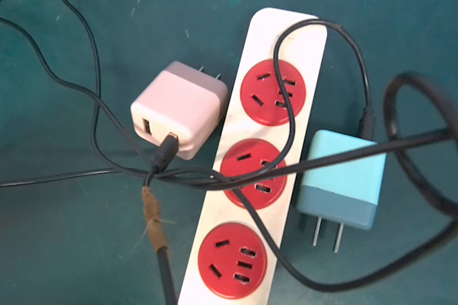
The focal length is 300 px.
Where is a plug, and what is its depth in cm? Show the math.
Location: (181, 103)
Edge pixels: (157, 146), (198, 70)
Apparent size = √((198 - 157)² + (146 - 70)²) = 86 px
Actual size ≈ 5.2 cm
Distance = focal length · actual size / apparent size = 300 · 5.2 / 86 = 18.1 cm
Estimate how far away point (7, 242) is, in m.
0.216
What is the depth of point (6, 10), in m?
0.240
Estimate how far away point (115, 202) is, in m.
0.211
